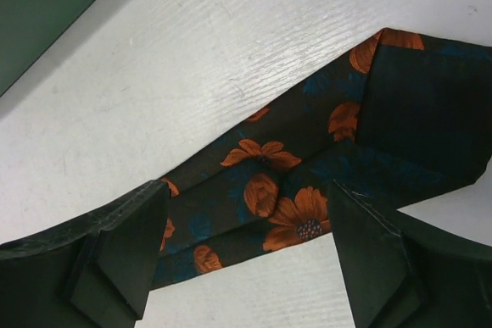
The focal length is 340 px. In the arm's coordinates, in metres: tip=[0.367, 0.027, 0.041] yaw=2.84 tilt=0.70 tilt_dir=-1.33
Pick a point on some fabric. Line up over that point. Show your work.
Fabric: pixel (399, 122)
Where the gripper would land: (267, 149)
Offset right in the image ≈ 0.062 m
Offset up in the image ≈ 0.022 m
Image right, in the arm's axes = (cos(yaw), sin(yaw)) = (cos(2.84), sin(2.84)) = (-0.955, 0.297)
Image up, in the arm's axes = (-sin(yaw), cos(yaw)) = (-0.297, -0.955)
Move = offset right · image right + offset up · image up = 0.062 · (-0.955, 0.297) + 0.022 · (-0.297, -0.955) = (-0.066, -0.003) m
Goal = tip + move = (0.367, 0.027) + (-0.066, -0.003) = (0.301, 0.024) m
Distance to move = √((-0.066)² + (-0.003)²) = 0.066 m
Lined up before moving (within 0.02 m)? 0.066 ≥ 0.02, so no
